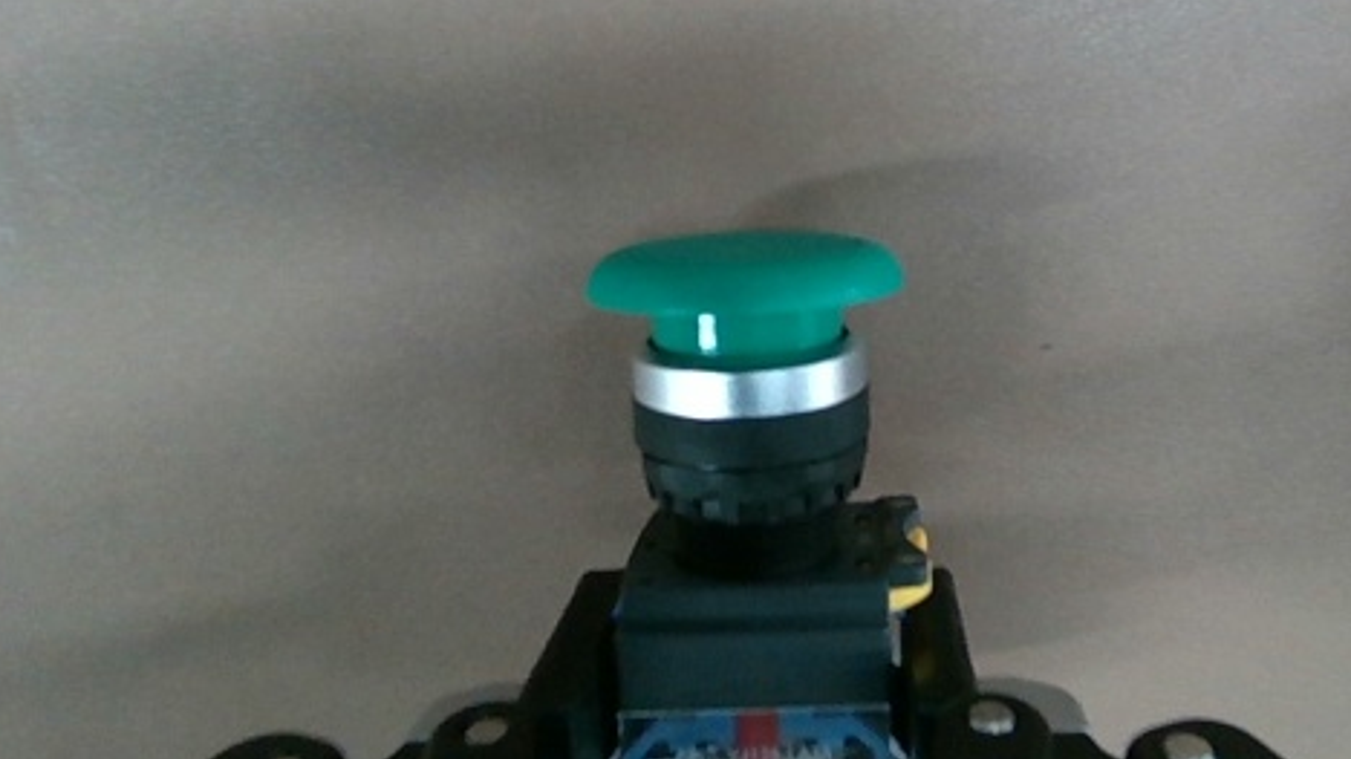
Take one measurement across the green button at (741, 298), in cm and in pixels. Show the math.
Real size: about 3.4 cm
Opposite edges: (590, 298), (876, 298)
Size in pixels = 876 - 590 = 286 px
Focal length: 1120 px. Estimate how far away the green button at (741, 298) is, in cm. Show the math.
Depth = focal length * real size / size in pixels = 1120 * 3.4 / 286 = 13.3 cm
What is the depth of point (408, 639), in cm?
17.4
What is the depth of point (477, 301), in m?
0.163
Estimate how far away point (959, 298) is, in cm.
16.4
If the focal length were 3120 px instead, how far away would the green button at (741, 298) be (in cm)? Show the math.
Depth = focal length * real size / size in pixels = 3120 * 3.4 / 286 = 37.1 cm
